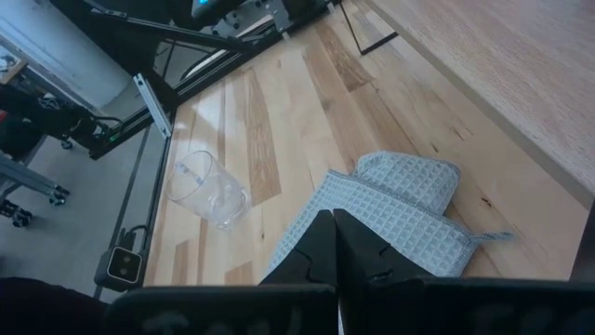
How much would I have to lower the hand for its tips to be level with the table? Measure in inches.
~7.0 inches
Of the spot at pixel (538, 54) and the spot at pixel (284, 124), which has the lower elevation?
the spot at pixel (284, 124)
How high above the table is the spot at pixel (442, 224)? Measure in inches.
~1.0 inches
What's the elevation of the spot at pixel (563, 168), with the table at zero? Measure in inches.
~5.8 inches
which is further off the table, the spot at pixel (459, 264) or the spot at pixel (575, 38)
the spot at pixel (575, 38)
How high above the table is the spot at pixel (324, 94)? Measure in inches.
~0.0 inches
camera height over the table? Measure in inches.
~10.6 inches
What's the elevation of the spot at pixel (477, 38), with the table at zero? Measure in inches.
~5.8 inches
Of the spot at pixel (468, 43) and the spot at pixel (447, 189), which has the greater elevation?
the spot at pixel (468, 43)
